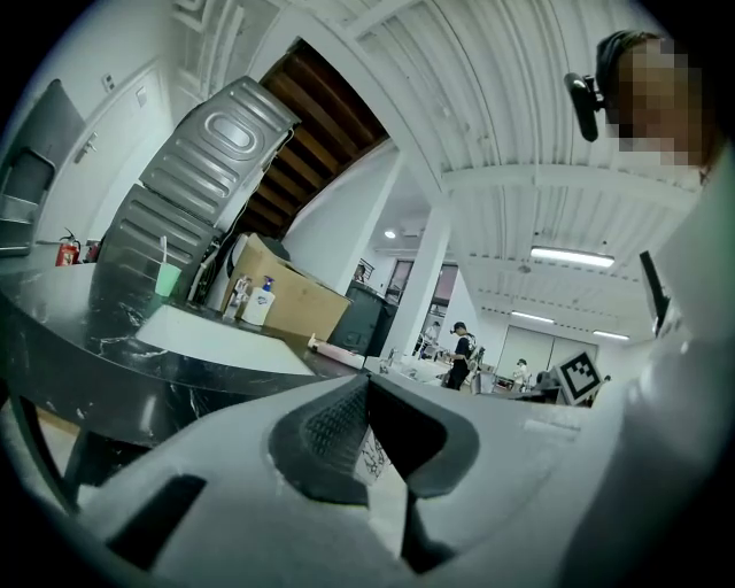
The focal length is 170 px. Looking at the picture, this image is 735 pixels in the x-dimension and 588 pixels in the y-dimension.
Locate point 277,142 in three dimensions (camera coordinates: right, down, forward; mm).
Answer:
(-532, -867, 762)

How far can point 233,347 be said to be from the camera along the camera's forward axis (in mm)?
369

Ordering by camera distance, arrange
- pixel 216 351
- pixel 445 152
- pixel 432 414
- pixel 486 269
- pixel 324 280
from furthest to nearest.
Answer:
pixel 486 269
pixel 445 152
pixel 324 280
pixel 216 351
pixel 432 414

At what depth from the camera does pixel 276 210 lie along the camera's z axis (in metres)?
2.132

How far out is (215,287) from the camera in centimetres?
122.1

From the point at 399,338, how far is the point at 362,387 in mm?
1696

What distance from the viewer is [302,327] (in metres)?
0.829

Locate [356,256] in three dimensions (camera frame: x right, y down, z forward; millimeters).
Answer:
(-88, -258, 1287)

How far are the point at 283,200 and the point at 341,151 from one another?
1003 mm

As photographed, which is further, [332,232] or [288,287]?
[332,232]

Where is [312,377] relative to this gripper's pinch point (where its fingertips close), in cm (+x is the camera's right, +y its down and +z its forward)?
(-15.3, 17.3, 30.5)

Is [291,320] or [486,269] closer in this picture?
[291,320]

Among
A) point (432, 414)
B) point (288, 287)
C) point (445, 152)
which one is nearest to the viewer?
point (432, 414)

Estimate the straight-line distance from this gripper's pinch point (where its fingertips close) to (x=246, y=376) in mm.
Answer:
312

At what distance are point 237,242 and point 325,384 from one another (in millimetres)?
1818

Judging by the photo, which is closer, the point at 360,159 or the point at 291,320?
the point at 291,320

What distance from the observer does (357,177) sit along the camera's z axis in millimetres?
1769

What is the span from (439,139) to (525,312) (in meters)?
4.623

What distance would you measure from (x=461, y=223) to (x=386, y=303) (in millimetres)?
1875

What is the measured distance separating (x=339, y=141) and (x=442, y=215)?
4.773ft

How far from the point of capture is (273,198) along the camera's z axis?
6.312ft

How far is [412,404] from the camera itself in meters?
0.070

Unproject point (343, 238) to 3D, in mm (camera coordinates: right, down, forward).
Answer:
(-203, -438, 1402)

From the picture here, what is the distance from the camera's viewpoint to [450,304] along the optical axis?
427.2 centimetres

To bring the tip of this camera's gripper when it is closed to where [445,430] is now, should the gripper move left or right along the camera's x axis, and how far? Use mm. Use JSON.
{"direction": "right", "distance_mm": 21}

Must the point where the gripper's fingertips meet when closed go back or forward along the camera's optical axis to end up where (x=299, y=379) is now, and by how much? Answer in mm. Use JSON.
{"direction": "forward", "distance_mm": 257}

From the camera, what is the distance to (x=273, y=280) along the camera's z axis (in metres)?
0.662
